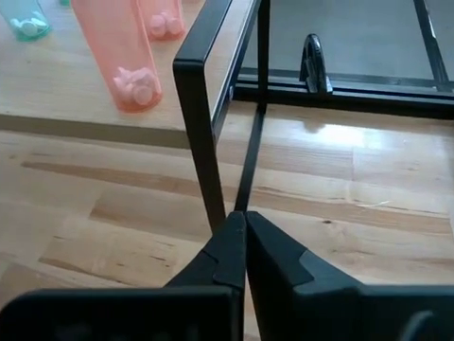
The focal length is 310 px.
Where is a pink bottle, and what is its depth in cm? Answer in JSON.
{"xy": [111, 20], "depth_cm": 11.2}
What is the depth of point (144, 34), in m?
0.128
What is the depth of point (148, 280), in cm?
24.3
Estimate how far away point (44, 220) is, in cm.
28.6
